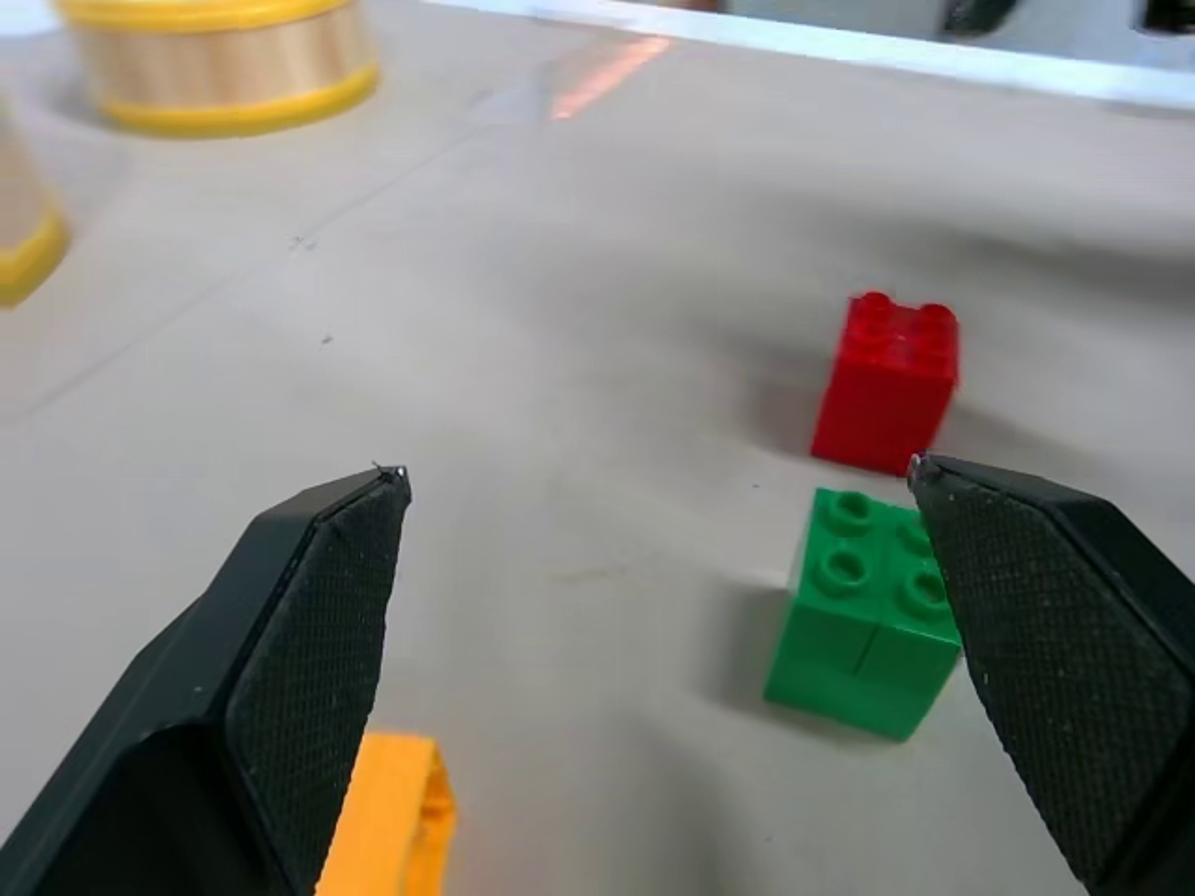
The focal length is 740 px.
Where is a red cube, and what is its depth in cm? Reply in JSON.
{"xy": [893, 378], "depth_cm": 19.5}
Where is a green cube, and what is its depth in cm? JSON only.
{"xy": [869, 643], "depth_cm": 13.9}
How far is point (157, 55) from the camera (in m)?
0.351
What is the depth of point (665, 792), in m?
0.145
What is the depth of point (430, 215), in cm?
31.8
